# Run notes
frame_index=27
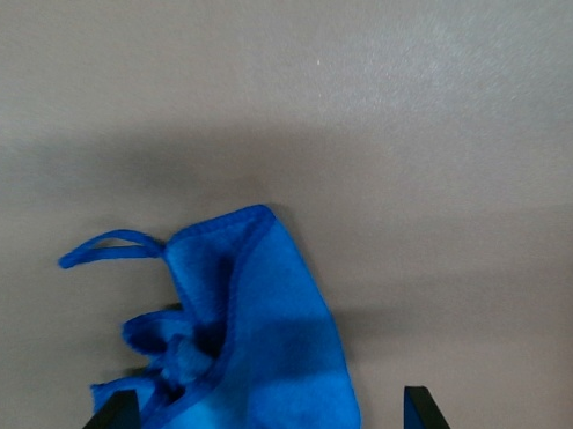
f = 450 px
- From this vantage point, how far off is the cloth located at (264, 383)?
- 206 millimetres
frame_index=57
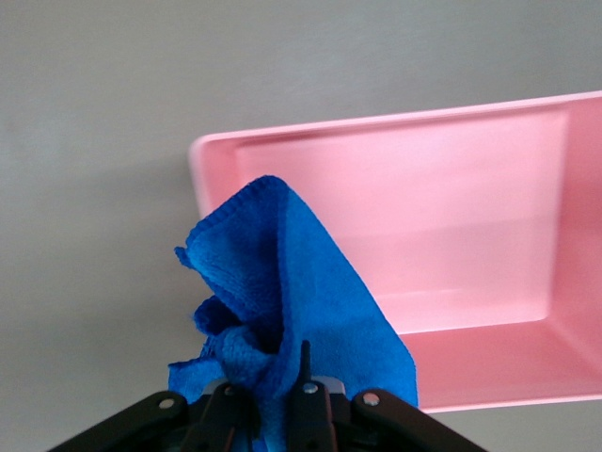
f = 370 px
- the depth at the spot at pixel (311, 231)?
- 148 millimetres
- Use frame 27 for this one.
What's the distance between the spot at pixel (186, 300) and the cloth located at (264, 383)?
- 53 millimetres
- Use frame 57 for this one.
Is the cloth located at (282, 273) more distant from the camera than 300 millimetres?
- No
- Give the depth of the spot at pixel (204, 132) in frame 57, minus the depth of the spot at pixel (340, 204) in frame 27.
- 126 millimetres
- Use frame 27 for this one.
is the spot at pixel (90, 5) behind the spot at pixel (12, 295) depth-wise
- No
